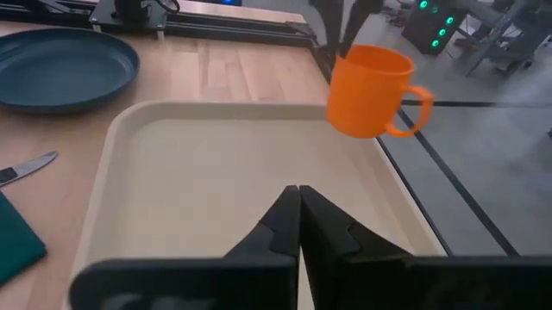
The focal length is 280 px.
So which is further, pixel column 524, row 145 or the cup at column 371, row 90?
That's pixel column 524, row 145.
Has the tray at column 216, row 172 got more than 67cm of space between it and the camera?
No.
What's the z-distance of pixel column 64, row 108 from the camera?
Looks like 33.2cm.
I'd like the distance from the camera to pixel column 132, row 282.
Maybe 3.5cm.
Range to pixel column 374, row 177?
That's 38.1cm.
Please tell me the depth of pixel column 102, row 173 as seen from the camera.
28.3cm.
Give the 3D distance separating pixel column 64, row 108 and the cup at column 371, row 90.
About 35.6cm.
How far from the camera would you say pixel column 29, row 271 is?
The camera is 23.0cm from pixel column 29, row 271.
